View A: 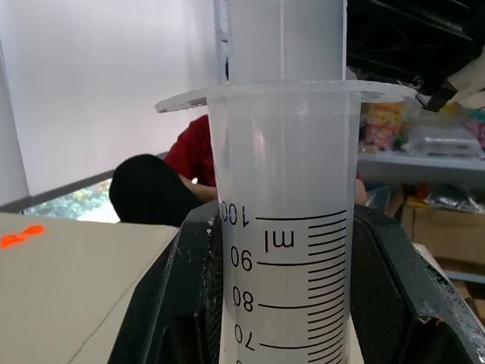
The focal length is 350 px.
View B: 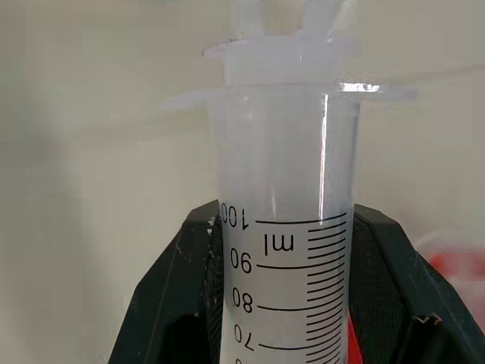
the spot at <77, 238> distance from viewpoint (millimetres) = 173
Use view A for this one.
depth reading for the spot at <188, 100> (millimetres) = 83
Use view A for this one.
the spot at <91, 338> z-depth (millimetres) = 322
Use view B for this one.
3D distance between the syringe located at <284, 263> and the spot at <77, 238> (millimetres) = 133
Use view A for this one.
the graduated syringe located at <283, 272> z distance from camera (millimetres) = 78
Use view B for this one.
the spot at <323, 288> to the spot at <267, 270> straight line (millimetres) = 14
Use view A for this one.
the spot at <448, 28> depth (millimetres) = 102
